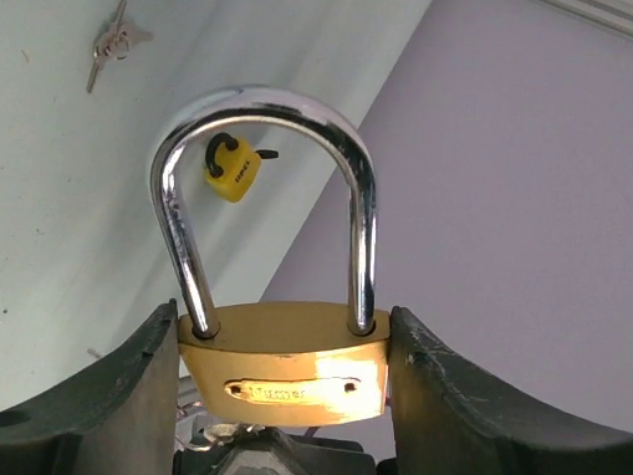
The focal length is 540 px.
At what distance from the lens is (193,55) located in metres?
0.360

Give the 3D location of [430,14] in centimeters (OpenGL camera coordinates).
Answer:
(17.5, 34.2, -83.4)

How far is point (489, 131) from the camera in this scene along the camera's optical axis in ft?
2.609

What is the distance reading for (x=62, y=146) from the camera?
0.969 ft

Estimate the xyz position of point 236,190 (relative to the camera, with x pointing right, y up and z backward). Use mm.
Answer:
(-68, 39, -457)

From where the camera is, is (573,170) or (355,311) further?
(573,170)

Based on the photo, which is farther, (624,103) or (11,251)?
(624,103)

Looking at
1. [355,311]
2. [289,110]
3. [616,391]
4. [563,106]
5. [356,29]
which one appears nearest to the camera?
[289,110]

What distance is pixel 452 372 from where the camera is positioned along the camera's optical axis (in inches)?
3.83

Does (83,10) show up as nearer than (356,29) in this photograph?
Yes

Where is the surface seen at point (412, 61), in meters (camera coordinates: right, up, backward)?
(0.146, 0.268, -0.830)

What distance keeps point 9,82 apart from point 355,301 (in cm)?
21.2

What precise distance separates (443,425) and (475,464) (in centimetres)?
1.6

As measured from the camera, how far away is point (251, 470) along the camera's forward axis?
0.200m

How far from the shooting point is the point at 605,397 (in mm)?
721

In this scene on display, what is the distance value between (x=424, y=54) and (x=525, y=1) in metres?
0.162

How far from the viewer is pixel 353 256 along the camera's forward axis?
0.122m

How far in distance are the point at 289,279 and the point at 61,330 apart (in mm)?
462

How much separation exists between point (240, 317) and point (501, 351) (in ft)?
2.249

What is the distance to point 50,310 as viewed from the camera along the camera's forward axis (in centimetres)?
36.0

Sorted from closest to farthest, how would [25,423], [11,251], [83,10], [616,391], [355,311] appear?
[25,423] → [355,311] → [83,10] → [11,251] → [616,391]

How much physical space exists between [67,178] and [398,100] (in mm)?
607

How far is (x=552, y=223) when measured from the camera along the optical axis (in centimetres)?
76.2
